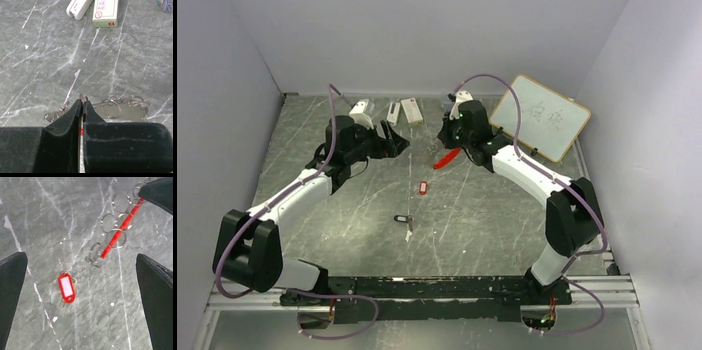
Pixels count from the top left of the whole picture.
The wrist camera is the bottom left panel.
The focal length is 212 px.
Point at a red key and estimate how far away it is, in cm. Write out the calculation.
Pixel: (66, 288)
Edges: (63, 273), (70, 302)
Size in the image = √((70 − 63)² + (302 − 273)²) = 30 px
Real size ≈ 4.9 cm
Depth = focal length × real size ÷ size in the image = 212 × 4.9 ÷ 30 = 34.6 cm
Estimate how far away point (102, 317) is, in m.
0.365
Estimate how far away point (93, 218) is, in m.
0.414
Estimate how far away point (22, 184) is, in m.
0.355
